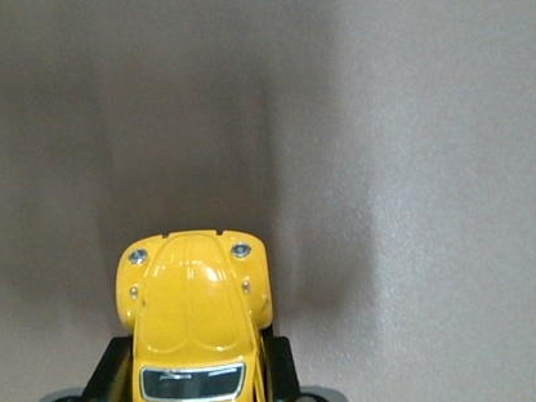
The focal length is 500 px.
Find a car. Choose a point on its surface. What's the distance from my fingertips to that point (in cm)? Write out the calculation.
Where the fingertips would meet: at (201, 360), depth: about 16.4 cm
Car: at (195, 306), depth: about 13.1 cm
Ahead = object depth - fingertip depth = 13.1 - 16.4 = -3.3 cm
Right of the fingertips: about 0.1 cm
Down from the fingertips: about -2.6 cm
Distance = sqrt(ahead^2 + right^2 + down^2) = sqrt((-3.3)^2 + 0.1^2 + (-2.6)^2) = 4.2 cm
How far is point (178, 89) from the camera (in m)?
0.16
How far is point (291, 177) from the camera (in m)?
0.16
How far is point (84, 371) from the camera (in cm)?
17.6
